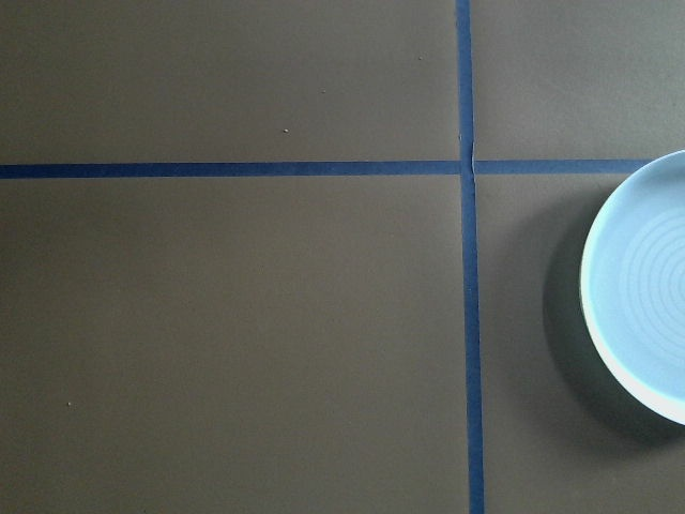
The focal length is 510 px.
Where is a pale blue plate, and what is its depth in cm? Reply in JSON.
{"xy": [634, 256], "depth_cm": 34.4}
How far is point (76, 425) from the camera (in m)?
0.342
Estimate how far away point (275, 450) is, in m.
0.341
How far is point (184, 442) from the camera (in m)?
0.341
